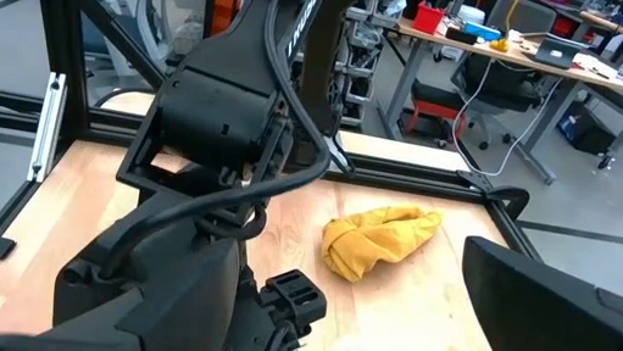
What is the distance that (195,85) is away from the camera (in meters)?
0.225

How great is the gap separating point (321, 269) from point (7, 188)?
1605 millimetres

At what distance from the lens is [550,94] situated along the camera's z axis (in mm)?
2800

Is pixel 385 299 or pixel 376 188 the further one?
pixel 376 188

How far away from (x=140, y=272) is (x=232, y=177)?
7.4 cm

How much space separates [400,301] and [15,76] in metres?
2.537

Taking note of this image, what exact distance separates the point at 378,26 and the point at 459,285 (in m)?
1.794

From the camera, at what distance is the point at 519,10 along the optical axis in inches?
107.20

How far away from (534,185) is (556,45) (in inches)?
38.68

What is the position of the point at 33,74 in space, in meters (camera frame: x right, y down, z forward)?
(-1.584, -0.573, 2.246)

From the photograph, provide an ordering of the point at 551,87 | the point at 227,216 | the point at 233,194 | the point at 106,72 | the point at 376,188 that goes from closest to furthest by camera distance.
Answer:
the point at 233,194, the point at 227,216, the point at 376,188, the point at 106,72, the point at 551,87

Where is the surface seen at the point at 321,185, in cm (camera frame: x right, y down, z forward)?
(1.7, 1.8, 67.4)

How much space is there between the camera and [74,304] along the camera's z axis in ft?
0.594

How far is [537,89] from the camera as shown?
285.5 centimetres

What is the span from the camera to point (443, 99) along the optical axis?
273.8 centimetres

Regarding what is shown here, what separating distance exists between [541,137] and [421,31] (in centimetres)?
148.7

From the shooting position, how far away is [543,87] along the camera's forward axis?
9.352ft

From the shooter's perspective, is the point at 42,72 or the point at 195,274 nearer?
the point at 195,274

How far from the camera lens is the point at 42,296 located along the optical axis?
0.397 m

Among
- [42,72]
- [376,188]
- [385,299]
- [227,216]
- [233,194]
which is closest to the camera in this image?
[233,194]

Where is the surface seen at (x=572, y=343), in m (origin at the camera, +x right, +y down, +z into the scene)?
(0.045, 0.029, 0.066)

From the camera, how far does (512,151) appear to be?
10.171 ft

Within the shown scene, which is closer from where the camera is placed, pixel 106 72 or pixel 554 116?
pixel 106 72
